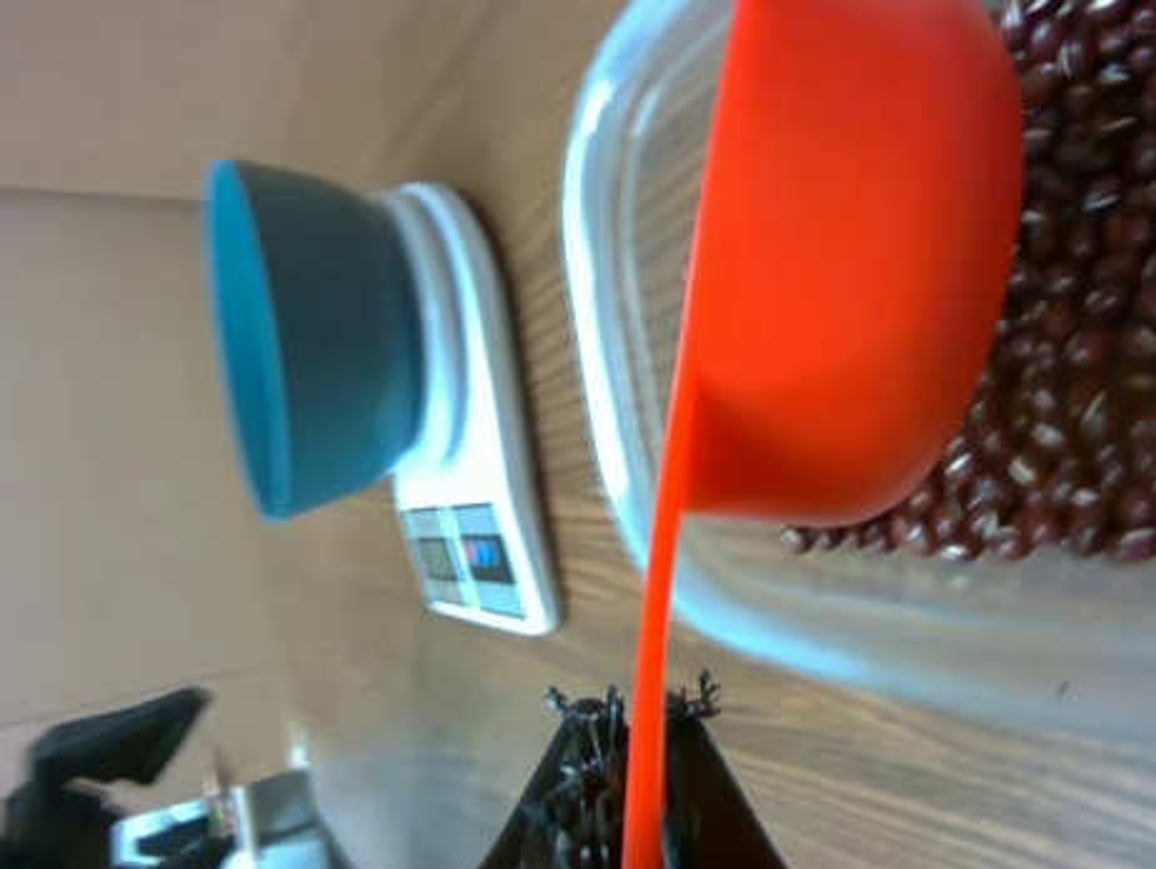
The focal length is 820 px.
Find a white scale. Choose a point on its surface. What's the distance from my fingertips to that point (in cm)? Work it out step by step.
Where the fingertips would meet: pixel (652, 745), depth ≈ 9.5 cm
White scale: pixel (464, 474), depth ≈ 38.0 cm
Ahead = object depth − fingertip depth = 38.0 − 9.5 = 28.5 cm
Right of the fingertips ≈ -8.9 cm
Down from the fingertips ≈ -2.2 cm
Straight-line distance = √(ahead² + right² + down²) = √(28.5² + (-8.9)² + (-2.2)²) = 29.9 cm
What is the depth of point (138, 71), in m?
0.71
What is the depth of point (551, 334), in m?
0.34
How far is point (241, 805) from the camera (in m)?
1.08
